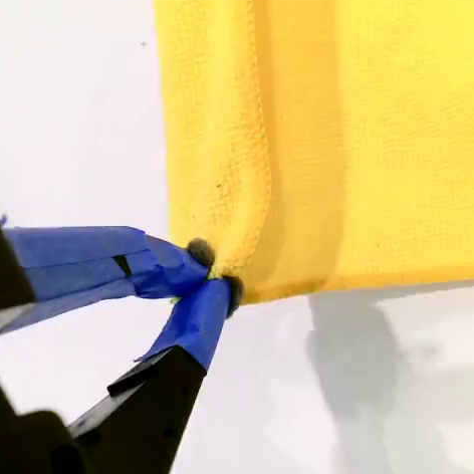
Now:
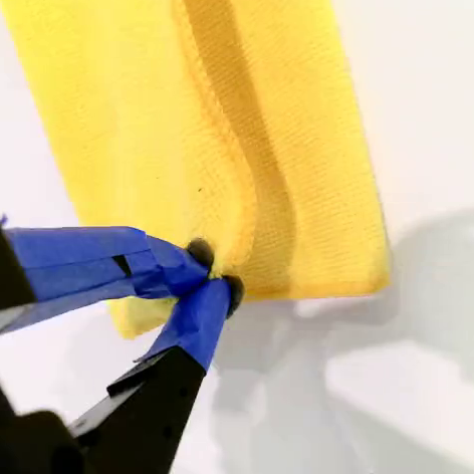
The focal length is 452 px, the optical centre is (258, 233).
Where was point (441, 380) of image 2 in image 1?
out of view
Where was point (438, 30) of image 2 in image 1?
out of view
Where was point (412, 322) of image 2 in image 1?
out of view
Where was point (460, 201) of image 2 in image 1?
out of view
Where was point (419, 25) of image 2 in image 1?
out of view
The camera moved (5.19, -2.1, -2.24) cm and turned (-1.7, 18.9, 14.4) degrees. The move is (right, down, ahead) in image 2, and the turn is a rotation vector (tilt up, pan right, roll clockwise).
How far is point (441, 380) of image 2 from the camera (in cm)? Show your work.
Same point in image 1: out of view, so can't triangulate
Depth ≈ 14.8 cm
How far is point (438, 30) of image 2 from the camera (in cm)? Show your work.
Same point in image 1: out of view, so can't triangulate
Depth ≈ 13.3 cm
